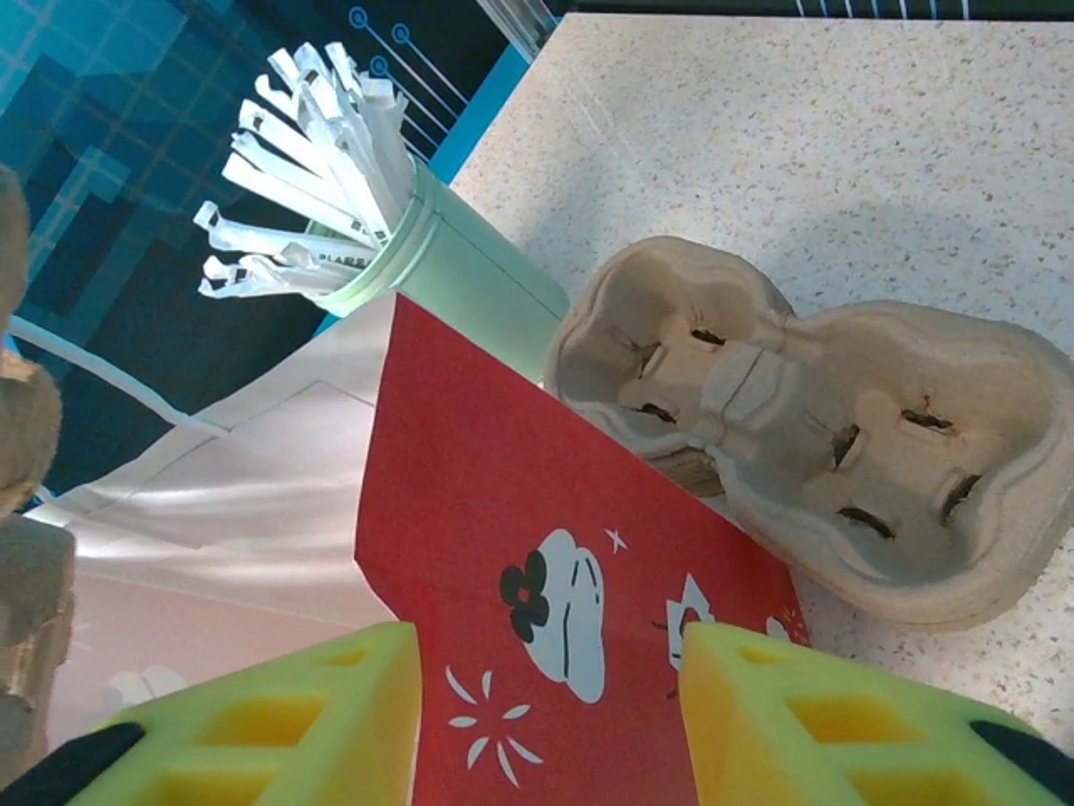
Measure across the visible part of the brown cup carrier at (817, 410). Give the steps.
Actual size ≈ 9.8 cm
Opposite edges: (780, 557), (844, 306)
Size in the image = √((844 - 780)² + (557 - 306)²) = 259 px
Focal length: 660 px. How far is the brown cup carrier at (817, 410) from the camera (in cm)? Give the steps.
Depth = focal length · actual size / size in the image = 660 · 9.8 / 259 = 25.0 cm
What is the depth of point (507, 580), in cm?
12.7
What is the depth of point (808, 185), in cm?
39.7
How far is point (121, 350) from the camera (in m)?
0.60
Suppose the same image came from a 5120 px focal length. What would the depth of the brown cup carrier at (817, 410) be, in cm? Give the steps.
Depth = focal length · actual size / size in the image = 5120 · 9.8 / 259 = 193.7 cm
